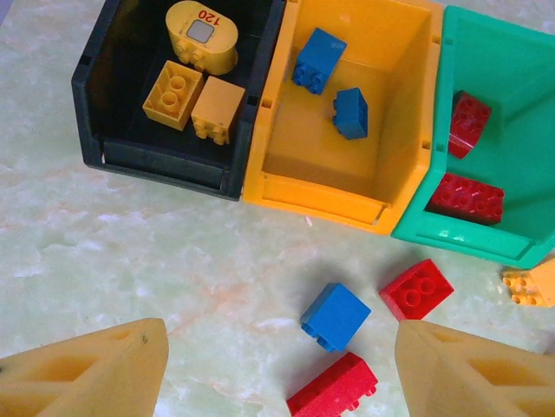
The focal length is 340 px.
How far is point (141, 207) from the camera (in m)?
0.281
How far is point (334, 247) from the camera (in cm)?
29.2
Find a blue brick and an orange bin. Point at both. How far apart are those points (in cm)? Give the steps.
Blue brick: at (321, 54), depth ≈ 29.2 cm
Orange bin: at (305, 169), depth ≈ 30.0 cm
Offset in the image plane ≈ 9.9 cm
Depth offset = 30.0 − 29.2 = 0.8 cm
Distance = √(offset in the image plane² + depth offset²) = √(9.9² + 0.8²) = 9.9 cm
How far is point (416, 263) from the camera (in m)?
0.296
